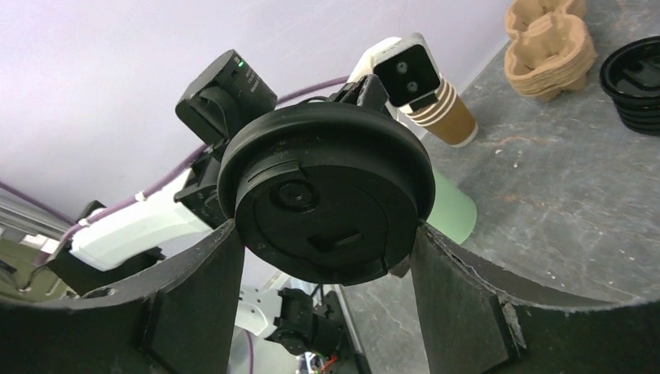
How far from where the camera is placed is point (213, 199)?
32.8 cm

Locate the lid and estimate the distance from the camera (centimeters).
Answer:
[326,203], 12.7 centimeters

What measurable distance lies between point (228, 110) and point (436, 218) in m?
0.349

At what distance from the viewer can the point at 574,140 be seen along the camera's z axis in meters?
0.481

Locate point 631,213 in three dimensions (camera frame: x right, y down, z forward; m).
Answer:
(0.336, 0.029, 0.387)

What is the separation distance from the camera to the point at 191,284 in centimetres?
8.9

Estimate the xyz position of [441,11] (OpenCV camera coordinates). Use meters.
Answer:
(0.227, -0.359, 0.713)

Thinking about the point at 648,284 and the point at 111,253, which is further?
the point at 111,253

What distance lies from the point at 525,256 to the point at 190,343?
0.468m

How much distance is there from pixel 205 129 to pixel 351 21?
500mm

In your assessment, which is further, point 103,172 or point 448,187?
point 103,172

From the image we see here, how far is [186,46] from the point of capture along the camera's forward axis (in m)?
0.640

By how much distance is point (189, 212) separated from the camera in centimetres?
35.3

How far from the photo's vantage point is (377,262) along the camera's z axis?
152 millimetres

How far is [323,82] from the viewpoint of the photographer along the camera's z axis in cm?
72.6

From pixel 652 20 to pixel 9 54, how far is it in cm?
98.4

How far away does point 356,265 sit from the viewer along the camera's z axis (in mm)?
154

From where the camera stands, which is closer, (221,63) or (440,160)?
(221,63)
